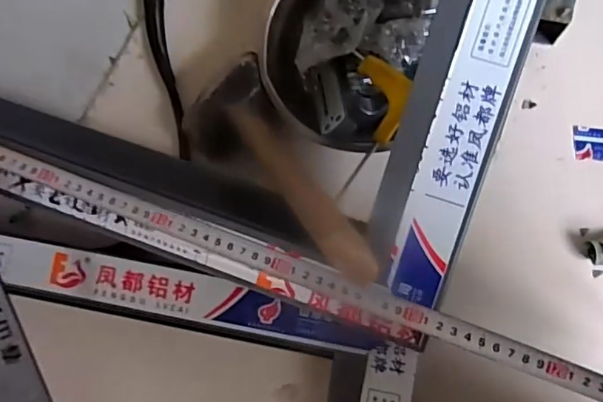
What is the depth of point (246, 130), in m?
0.399
